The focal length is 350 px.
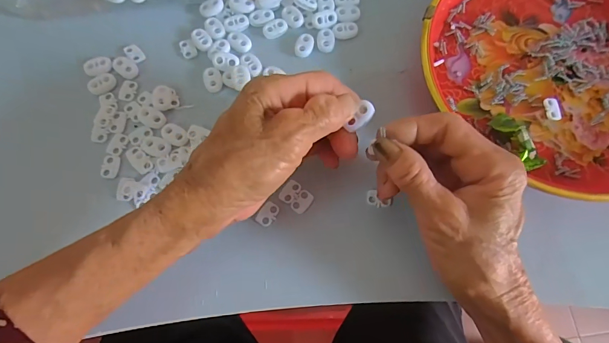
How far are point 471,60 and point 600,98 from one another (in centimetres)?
10.2

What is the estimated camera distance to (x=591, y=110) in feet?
0.91

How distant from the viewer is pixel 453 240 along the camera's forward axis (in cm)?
19.6

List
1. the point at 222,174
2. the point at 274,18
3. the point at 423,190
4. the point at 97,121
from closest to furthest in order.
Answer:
the point at 222,174, the point at 423,190, the point at 97,121, the point at 274,18

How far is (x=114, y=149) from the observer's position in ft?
0.90

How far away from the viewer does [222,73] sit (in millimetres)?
294

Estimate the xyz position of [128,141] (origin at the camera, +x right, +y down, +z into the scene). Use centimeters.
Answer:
(-13.8, -2.4, 27.8)

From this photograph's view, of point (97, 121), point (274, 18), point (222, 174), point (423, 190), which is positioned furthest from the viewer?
point (274, 18)

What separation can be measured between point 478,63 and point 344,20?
11.8cm

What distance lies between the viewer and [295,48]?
299 mm

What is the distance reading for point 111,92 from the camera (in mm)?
289

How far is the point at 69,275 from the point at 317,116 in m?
0.15

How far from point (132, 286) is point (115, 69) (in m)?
0.19

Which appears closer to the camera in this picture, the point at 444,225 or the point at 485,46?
the point at 444,225

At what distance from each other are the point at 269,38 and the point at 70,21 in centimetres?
17.5

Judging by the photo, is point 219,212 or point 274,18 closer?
point 219,212

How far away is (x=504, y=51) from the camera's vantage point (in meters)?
0.30

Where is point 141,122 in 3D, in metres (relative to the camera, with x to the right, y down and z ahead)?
(-0.129, -0.039, 0.281)

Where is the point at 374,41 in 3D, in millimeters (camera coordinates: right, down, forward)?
(61, -113, 308)

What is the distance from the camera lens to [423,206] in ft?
0.66

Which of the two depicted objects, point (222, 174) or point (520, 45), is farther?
point (520, 45)

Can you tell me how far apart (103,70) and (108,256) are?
0.581 feet

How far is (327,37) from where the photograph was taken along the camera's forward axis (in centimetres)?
30.2
